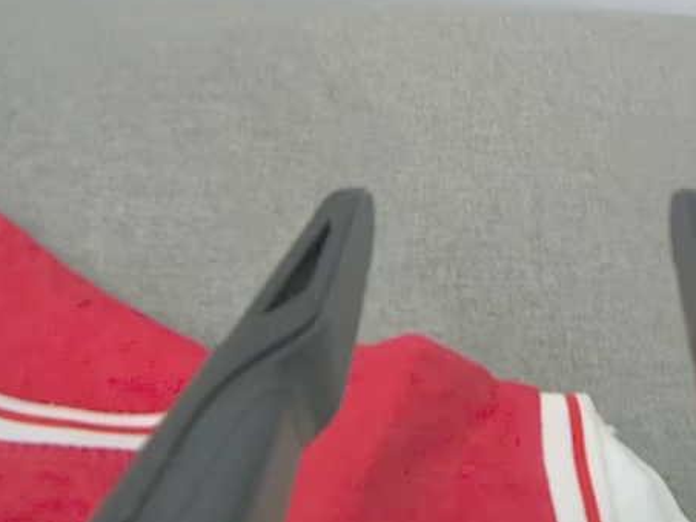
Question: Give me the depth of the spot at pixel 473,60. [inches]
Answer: 14.7 inches

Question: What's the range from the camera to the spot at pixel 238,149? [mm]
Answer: 328 millimeters

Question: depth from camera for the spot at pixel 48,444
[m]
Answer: 0.239 meters

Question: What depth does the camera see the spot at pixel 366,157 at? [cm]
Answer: 32.4 centimeters

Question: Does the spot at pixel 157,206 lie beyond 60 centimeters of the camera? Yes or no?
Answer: No

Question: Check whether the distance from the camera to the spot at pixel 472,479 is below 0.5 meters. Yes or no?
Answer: Yes

